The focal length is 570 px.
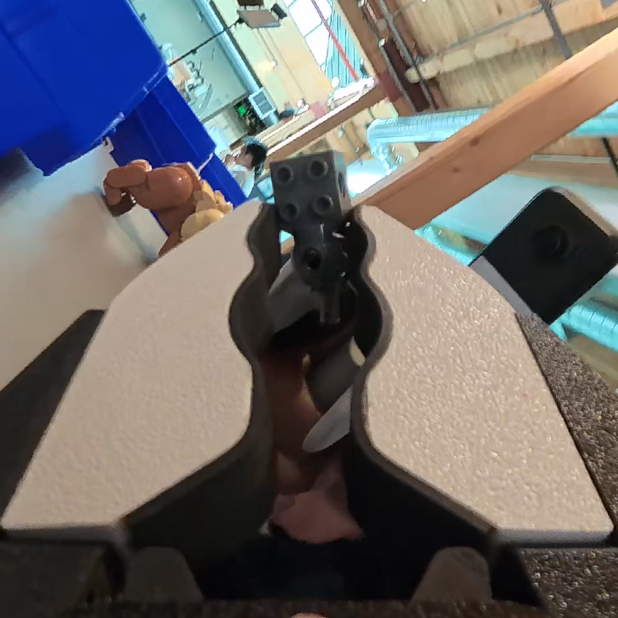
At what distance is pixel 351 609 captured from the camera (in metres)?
0.054

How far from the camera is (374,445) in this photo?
0.073 m

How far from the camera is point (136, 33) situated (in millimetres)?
238

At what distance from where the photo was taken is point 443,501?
6.7 cm

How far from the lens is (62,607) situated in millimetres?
58

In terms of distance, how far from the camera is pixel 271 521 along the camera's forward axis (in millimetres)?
273

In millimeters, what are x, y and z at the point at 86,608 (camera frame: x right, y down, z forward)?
(-22, 29, 59)

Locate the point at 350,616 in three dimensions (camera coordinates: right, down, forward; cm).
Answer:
(0.4, 2.7, 5.4)

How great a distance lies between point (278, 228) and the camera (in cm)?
13.5

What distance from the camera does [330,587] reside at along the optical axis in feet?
0.905

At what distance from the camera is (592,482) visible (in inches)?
2.71

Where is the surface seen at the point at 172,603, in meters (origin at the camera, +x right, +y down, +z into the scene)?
(-0.012, 0.027, 0.055)
